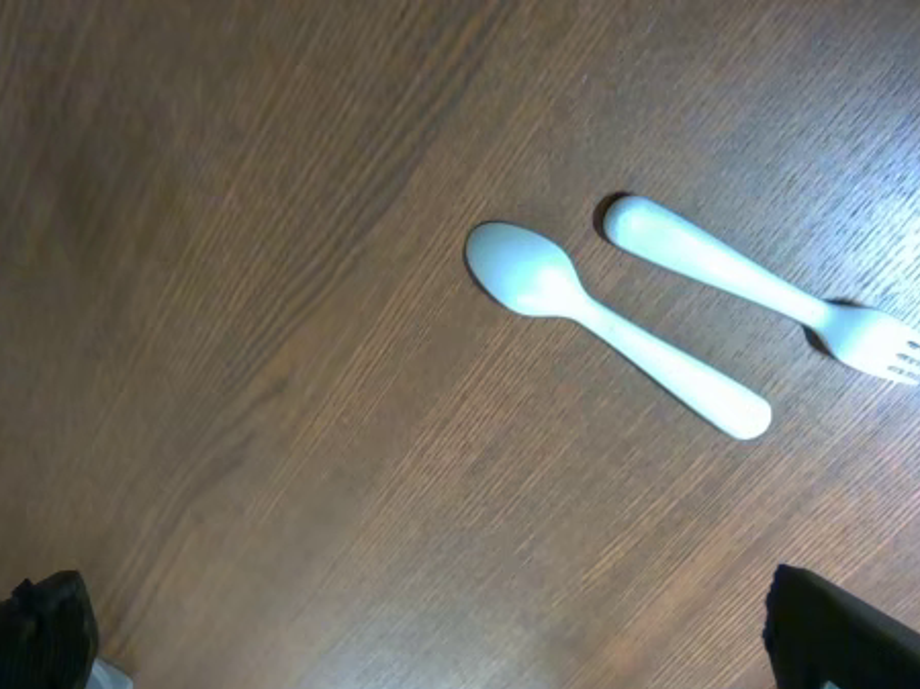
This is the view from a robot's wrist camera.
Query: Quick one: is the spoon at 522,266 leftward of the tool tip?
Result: No
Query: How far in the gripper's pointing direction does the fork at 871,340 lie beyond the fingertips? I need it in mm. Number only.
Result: 186
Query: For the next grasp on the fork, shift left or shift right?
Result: right
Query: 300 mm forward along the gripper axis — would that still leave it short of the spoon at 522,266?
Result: No
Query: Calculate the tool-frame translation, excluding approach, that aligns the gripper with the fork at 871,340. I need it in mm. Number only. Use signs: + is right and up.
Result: 192, -34
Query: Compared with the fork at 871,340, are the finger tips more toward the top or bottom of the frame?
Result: Bottom
